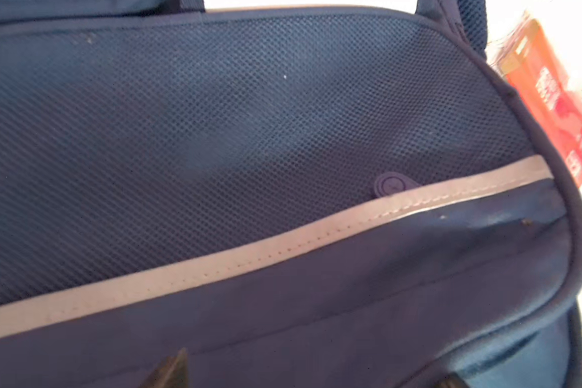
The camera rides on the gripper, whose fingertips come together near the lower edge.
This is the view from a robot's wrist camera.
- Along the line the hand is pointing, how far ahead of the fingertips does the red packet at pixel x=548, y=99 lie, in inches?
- Roughly 11.2 in
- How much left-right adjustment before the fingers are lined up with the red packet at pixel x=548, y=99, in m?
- Right 0.260 m
